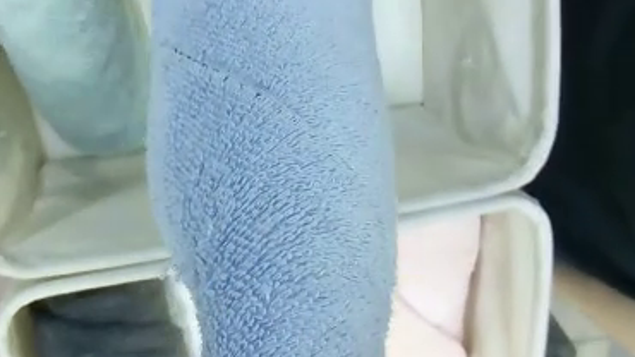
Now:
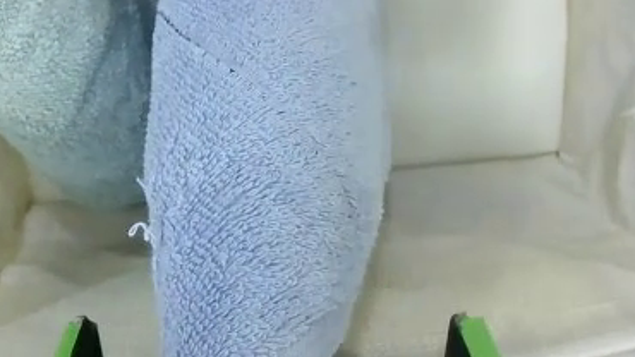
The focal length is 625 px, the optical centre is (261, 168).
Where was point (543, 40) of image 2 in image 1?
[405, 22]
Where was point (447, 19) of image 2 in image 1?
hidden
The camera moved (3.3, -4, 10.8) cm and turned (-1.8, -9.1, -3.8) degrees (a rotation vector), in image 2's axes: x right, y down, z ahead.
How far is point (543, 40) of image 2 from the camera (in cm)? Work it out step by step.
Match in image 1: (405, 22)
Lens distortion: too large to triangulate
Depth by eye ~ 25.6 cm
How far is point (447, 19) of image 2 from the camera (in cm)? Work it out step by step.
Match in image 1: hidden, so can't triangulate
Depth by eye ~ 25.4 cm
